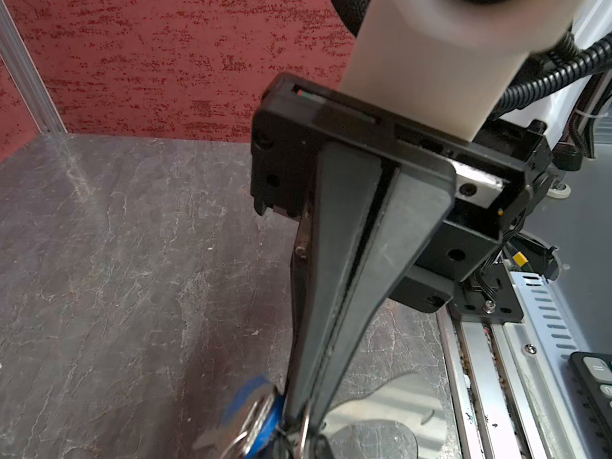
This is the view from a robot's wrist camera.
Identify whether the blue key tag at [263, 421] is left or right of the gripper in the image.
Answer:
Should be left.
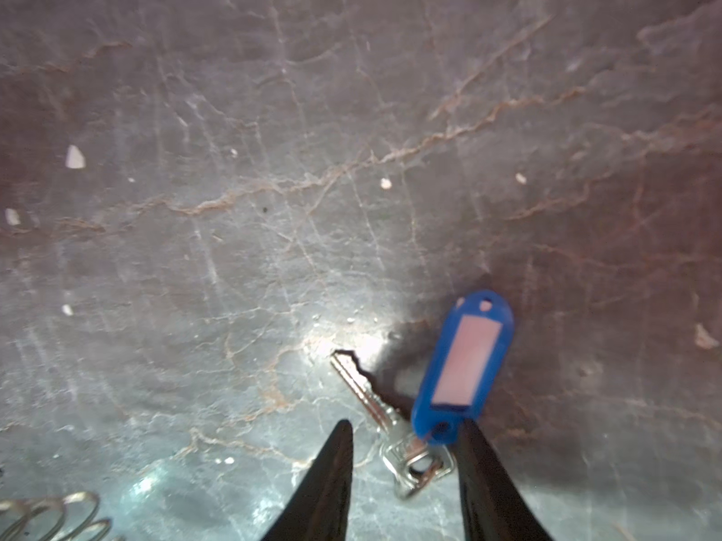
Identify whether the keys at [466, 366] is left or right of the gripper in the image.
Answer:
Should be right.
